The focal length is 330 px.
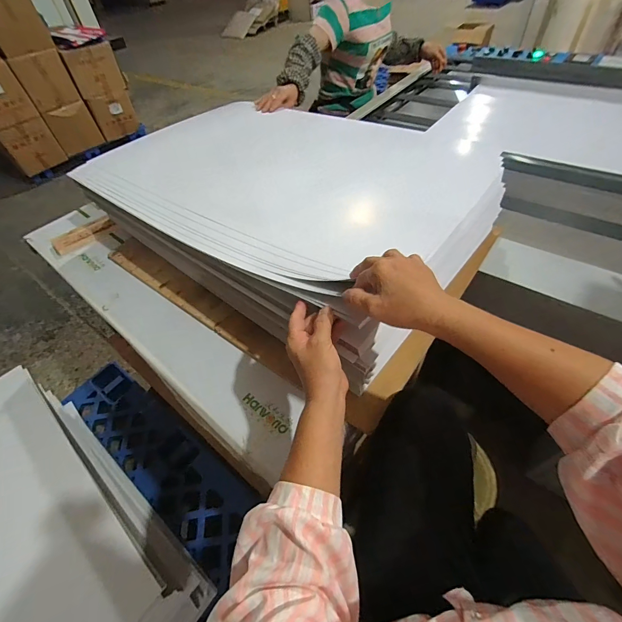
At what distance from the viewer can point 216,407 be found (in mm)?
559

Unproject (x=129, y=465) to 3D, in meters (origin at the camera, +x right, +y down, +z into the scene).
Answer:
(-0.682, 0.581, 1.227)

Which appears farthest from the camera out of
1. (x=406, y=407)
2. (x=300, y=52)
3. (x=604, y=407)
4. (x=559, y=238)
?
(x=300, y=52)

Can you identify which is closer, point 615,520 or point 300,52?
point 615,520

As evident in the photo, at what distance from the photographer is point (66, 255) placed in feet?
2.787

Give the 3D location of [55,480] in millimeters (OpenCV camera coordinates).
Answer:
(-632, 419, 810)

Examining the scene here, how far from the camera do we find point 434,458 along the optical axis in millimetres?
453

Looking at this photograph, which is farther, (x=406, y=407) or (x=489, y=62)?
(x=489, y=62)

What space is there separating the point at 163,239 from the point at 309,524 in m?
0.573

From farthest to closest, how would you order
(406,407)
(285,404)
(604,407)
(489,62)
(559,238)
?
(489,62) → (559,238) → (285,404) → (406,407) → (604,407)

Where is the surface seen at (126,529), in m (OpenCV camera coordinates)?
(-0.412, 0.489, 0.730)

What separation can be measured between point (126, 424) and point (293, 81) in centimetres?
137.2

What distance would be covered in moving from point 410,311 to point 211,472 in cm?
102.6

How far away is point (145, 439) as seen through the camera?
1251 millimetres

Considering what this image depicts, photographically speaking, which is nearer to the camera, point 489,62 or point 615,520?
point 615,520

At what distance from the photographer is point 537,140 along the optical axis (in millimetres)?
1436

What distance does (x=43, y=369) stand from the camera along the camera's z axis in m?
1.632

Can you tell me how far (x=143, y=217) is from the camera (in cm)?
64.8

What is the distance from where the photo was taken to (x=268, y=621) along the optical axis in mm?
273

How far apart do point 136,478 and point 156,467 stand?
6.9cm

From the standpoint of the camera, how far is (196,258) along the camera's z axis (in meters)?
0.620

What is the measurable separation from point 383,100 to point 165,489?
1755mm

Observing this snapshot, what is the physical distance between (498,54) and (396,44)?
0.533 meters
